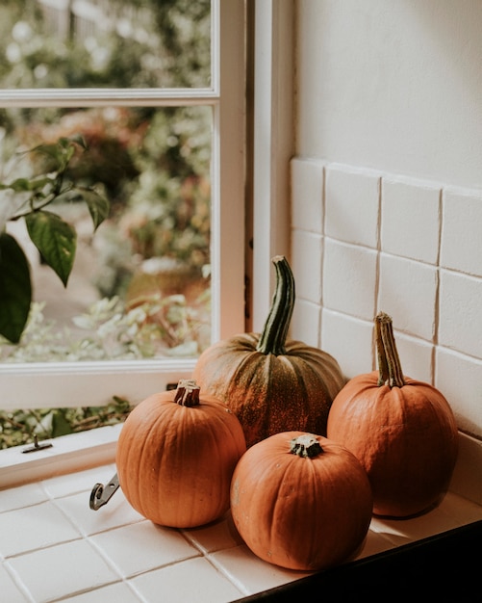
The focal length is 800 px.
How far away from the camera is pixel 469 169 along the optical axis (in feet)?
3.48

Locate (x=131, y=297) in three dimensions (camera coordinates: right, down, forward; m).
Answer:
(-0.23, -0.01, 1.68)

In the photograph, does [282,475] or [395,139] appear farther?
[395,139]

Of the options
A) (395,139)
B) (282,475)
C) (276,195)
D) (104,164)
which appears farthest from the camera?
(104,164)

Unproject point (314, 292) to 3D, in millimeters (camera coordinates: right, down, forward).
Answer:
(125, -16, 1366)

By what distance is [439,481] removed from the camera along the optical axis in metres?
1.07

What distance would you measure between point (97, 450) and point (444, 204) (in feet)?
2.17

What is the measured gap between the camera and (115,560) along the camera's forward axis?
3.32 ft

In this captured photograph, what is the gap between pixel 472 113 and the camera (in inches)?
41.0

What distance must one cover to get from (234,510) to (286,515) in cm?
10

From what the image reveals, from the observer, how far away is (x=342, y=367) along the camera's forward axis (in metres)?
1.33

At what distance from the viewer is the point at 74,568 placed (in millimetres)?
989

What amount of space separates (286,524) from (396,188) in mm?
511

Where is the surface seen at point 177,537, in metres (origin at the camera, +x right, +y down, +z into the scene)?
(-0.09, 0.32, 1.08)

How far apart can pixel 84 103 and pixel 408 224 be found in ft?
1.95

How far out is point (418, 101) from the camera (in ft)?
3.68

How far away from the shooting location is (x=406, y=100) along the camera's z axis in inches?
44.9

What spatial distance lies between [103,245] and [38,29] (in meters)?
0.51

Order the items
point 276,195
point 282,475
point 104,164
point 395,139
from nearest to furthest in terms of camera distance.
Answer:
point 282,475 → point 395,139 → point 276,195 → point 104,164

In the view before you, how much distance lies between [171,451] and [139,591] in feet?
0.58

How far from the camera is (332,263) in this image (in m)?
1.31

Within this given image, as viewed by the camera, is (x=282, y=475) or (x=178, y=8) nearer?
(x=282, y=475)

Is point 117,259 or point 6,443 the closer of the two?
point 6,443
